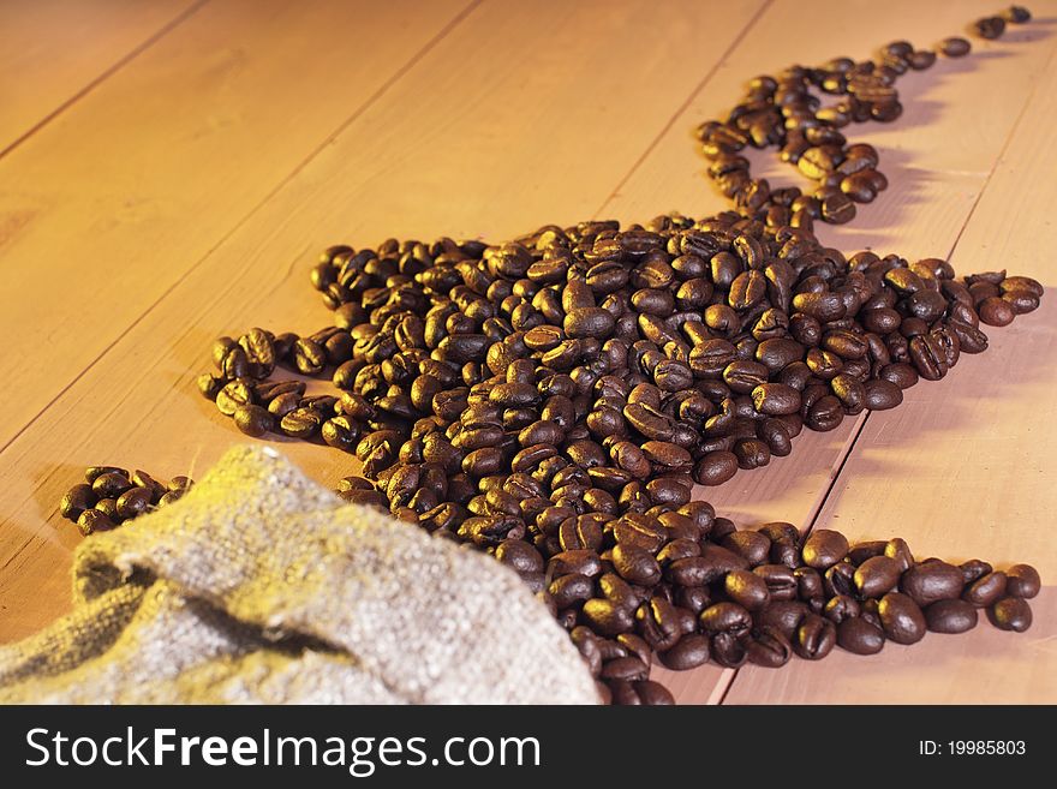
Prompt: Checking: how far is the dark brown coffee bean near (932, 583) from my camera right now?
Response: It's roughly 381 millimetres from the lens.

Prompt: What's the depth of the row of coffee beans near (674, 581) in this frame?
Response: Somewhere near 380 millimetres.

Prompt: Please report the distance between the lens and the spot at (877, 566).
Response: Maybe 382 millimetres.

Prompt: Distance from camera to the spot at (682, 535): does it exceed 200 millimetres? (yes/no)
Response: yes

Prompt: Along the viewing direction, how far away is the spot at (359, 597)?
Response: The camera is 337 millimetres from the spot at (359, 597).

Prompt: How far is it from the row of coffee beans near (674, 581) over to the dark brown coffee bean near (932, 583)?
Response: Looks like 47 millimetres.

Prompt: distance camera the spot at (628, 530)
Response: Around 385 millimetres.

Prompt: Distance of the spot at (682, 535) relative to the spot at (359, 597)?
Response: The distance is about 75 millimetres.

